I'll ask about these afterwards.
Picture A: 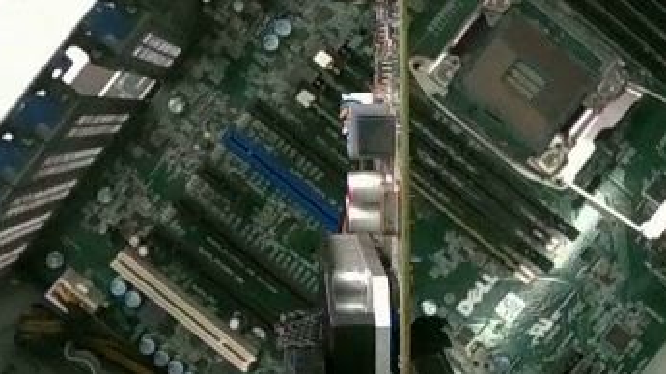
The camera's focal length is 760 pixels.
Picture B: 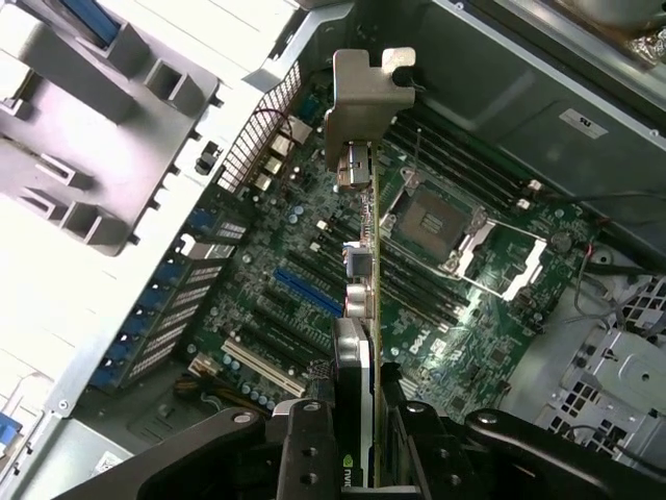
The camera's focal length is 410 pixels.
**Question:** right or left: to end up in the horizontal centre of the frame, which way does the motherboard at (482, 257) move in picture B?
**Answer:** left

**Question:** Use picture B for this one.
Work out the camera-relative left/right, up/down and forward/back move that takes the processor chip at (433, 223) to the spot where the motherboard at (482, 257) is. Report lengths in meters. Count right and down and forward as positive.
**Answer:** 0.047, 0.032, 0.002

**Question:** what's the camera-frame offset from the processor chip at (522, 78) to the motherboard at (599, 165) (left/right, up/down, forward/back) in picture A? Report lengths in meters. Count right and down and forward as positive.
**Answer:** 0.040, 0.044, 0.002

